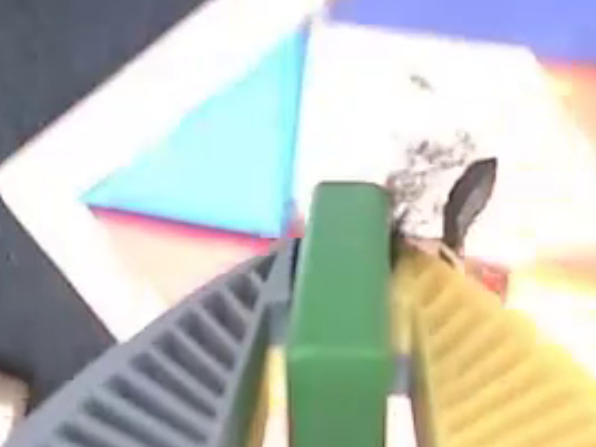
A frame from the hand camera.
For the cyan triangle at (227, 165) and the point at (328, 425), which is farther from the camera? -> Farther: the cyan triangle at (227, 165)
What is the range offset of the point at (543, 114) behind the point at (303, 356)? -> Roughly 5.0 cm.
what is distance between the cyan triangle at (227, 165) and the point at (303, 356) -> roughly 6.8 cm
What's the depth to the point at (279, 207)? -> Around 16.5 cm.
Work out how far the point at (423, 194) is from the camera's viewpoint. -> It's roughly 16.0 cm from the lens.
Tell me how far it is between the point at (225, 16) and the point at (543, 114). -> 5.1 cm
